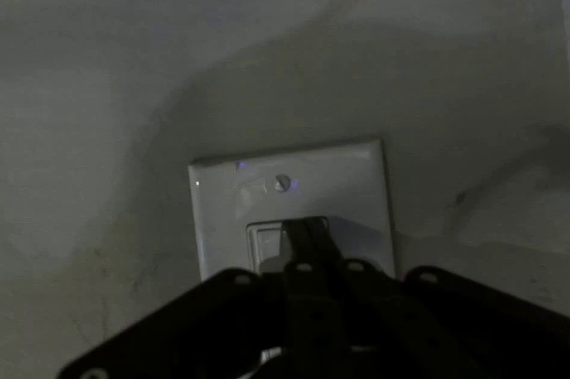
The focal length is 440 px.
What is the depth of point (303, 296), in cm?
11.0
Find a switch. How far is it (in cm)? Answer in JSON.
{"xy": [236, 203], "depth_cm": 18.6}
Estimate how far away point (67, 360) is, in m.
0.22
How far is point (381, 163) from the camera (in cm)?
17.4
